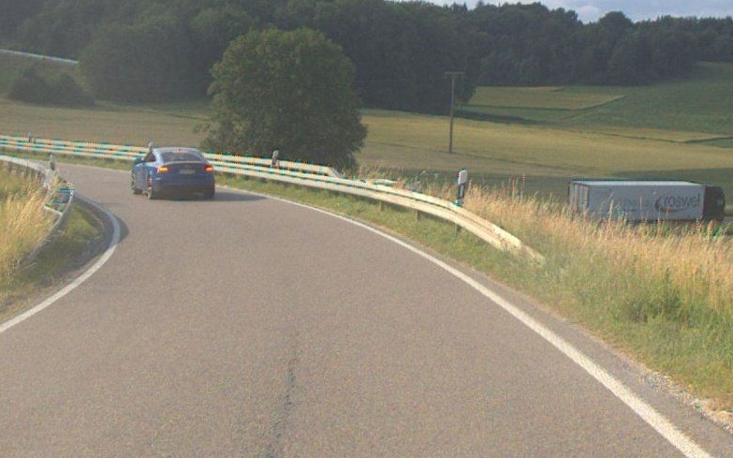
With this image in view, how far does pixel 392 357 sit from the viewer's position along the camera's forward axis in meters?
11.8

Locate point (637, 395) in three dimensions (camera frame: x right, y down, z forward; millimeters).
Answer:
(1737, 1018, 9724)

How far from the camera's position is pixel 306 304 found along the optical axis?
15.8 metres

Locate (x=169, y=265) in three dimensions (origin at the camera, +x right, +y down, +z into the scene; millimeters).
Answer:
(-2793, 489, 21591)

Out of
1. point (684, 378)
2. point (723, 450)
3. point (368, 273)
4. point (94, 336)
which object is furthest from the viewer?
point (368, 273)

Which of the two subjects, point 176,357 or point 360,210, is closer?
point 176,357

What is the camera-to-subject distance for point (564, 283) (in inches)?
646

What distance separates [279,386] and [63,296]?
775cm

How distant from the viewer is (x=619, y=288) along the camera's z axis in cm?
1424

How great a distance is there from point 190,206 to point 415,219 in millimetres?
10826

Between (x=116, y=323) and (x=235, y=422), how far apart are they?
5.96 metres

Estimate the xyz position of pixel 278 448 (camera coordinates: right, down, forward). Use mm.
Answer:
(-469, 1110, 8118)

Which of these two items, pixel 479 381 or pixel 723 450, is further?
pixel 479 381

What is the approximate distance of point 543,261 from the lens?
17607 mm

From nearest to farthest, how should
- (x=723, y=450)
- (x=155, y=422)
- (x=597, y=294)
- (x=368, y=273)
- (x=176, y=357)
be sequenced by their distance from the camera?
(x=723, y=450)
(x=155, y=422)
(x=176, y=357)
(x=597, y=294)
(x=368, y=273)

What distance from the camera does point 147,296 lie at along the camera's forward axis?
17.1 metres

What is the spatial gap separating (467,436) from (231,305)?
776cm

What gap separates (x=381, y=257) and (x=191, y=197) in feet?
66.1

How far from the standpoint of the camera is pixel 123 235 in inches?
1114

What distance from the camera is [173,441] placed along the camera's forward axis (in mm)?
8335

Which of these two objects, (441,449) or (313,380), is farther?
(313,380)

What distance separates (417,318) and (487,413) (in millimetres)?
5366

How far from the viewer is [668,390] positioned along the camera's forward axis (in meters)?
9.85
